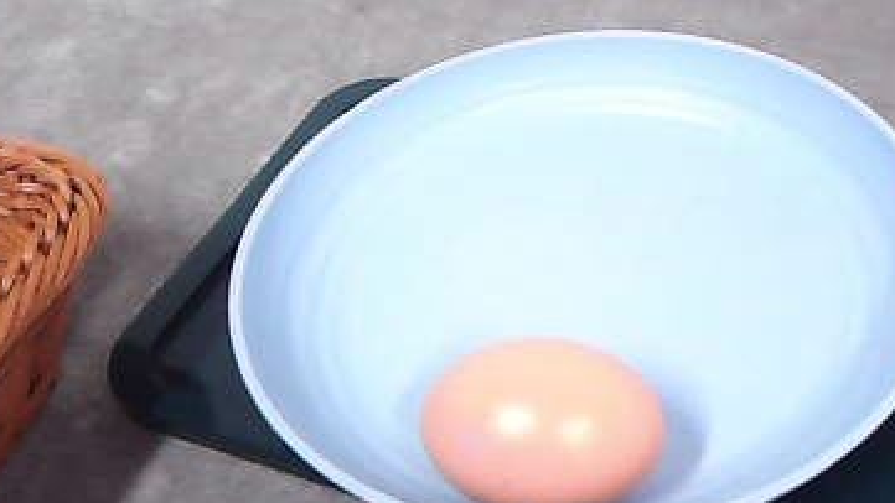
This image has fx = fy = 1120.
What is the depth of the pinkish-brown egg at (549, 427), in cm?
26.5
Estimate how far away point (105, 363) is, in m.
0.34
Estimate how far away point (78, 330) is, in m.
0.35
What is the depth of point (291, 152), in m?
0.40
